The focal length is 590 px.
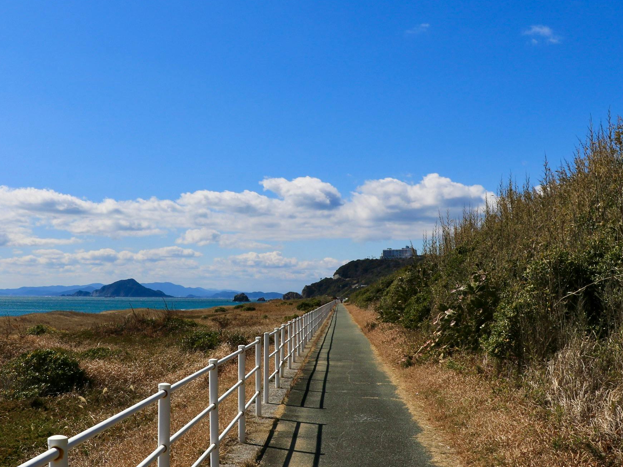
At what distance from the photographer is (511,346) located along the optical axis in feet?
34.3

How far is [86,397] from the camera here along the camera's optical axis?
13248mm

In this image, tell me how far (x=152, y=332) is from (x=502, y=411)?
65.4ft

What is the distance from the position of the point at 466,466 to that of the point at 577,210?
20.5 ft

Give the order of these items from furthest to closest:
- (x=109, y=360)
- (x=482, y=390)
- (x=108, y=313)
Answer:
(x=108, y=313) → (x=109, y=360) → (x=482, y=390)

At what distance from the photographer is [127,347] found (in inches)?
854

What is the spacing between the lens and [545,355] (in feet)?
31.9

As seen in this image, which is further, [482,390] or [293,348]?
[293,348]

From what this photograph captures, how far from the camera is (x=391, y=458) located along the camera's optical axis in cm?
729

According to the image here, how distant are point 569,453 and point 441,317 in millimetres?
8002

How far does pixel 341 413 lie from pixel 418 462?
2.89 meters

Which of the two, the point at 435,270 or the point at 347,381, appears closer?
the point at 347,381

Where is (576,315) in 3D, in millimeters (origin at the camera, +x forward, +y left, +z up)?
(9571, -4130, -1300)

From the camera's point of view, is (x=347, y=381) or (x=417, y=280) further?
(x=417, y=280)

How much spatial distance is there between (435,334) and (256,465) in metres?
8.06

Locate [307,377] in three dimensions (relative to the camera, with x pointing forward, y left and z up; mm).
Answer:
(13936, 119, -3421)

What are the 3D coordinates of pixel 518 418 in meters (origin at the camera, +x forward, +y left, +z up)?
(7.44, -2.53, -2.28)

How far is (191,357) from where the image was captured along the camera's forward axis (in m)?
18.4

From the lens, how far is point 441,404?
396 inches

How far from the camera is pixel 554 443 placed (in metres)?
6.11

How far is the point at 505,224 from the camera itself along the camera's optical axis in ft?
49.0

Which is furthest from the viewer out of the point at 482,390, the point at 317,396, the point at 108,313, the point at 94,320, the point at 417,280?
the point at 108,313

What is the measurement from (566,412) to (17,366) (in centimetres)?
1288
